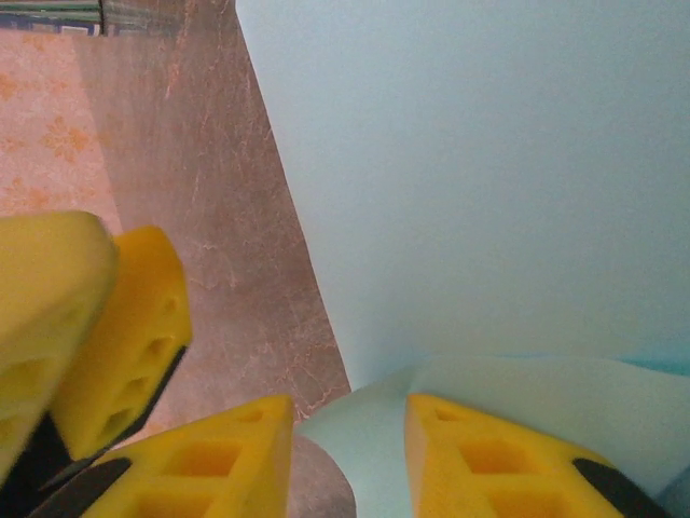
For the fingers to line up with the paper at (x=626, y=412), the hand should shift thirty-nine millimetres right.
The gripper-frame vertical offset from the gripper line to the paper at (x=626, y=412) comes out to twenty-six millimetres up.
